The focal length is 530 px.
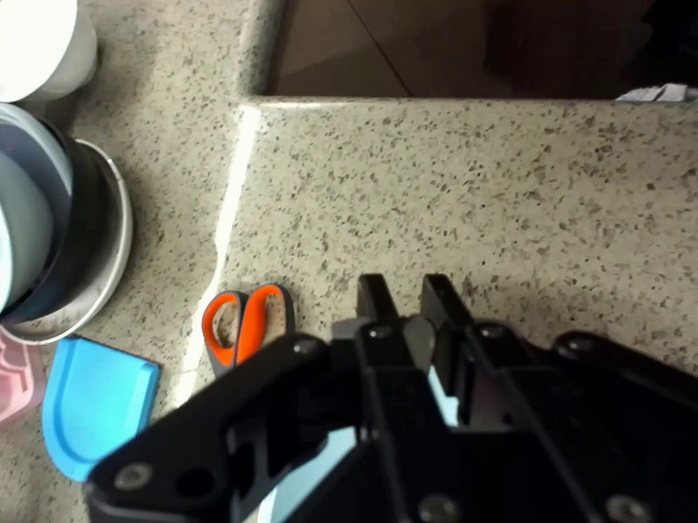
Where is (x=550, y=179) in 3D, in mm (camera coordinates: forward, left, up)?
(314, -115, 47)

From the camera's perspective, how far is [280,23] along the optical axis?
450 millimetres

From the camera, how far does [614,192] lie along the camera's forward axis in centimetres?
30.0

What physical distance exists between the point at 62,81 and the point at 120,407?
0.285m

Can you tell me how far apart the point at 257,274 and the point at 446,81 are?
0.717 metres

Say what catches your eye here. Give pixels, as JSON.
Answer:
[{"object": "spoon", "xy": [420, 339]}]

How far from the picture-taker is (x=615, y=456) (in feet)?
0.266

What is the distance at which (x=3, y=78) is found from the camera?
17.86 inches

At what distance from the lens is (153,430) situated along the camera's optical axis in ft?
0.300

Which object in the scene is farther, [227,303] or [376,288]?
[227,303]

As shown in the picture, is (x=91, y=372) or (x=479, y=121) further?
(x=91, y=372)

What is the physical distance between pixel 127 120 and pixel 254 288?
21.4cm

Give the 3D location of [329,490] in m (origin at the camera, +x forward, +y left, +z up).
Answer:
(0.084, 0.003, -0.036)

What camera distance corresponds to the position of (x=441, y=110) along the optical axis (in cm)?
34.9

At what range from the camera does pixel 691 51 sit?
1.074m

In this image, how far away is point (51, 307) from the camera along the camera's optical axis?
387 millimetres

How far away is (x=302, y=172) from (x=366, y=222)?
6.6cm

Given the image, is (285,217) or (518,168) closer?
(518,168)
